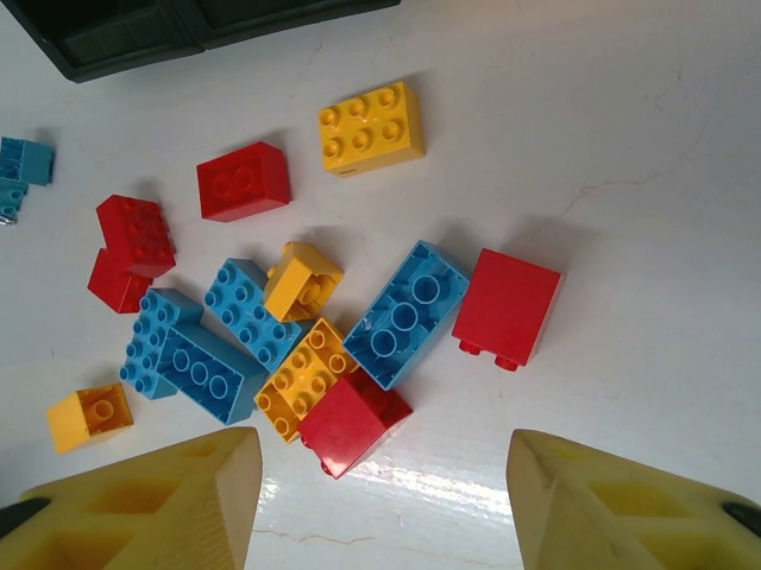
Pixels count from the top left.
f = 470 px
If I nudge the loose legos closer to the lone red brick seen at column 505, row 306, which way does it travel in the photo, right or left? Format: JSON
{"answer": "right"}
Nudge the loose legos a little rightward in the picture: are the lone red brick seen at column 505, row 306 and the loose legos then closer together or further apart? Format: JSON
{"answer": "closer together"}
